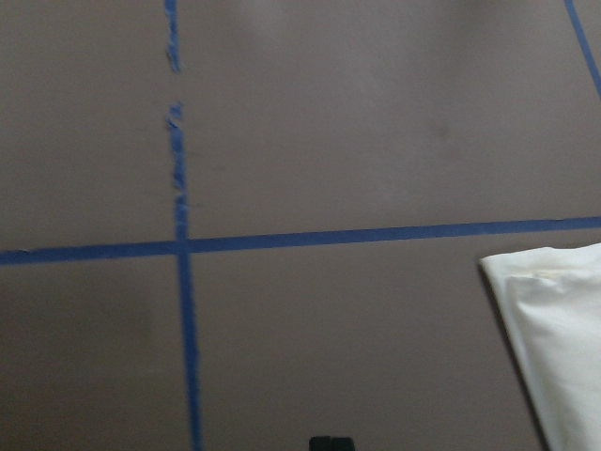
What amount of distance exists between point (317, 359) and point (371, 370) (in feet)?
0.13

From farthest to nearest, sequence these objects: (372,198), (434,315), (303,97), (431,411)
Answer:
1. (303,97)
2. (372,198)
3. (434,315)
4. (431,411)

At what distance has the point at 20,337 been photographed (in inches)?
11.63

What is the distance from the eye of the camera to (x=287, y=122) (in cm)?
37.0

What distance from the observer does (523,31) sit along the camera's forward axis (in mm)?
433

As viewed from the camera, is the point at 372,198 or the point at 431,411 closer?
the point at 431,411

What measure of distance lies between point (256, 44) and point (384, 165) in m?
0.16

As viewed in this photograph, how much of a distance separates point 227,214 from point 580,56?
380 millimetres

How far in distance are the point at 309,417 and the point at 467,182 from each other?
0.23 meters

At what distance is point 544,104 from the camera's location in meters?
0.40

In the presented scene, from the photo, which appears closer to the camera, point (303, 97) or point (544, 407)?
point (544, 407)

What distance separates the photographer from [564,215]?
0.37 metres

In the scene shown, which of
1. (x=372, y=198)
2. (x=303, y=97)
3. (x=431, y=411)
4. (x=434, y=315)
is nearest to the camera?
(x=431, y=411)

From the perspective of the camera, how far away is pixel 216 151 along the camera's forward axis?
1.159 ft

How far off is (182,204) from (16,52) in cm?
19.4

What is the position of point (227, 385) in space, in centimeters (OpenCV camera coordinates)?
(-5.0, 10.8, 30.0)

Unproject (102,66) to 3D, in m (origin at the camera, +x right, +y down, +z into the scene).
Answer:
(-0.166, -0.135, 0.365)

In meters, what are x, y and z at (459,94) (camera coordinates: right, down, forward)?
(0.145, -0.122, 0.399)

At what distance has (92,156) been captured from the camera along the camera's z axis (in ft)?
1.11

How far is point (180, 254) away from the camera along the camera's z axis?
0.32m

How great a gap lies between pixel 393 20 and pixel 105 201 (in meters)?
0.31

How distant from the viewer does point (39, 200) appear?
0.33 meters

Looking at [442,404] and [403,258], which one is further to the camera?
[403,258]
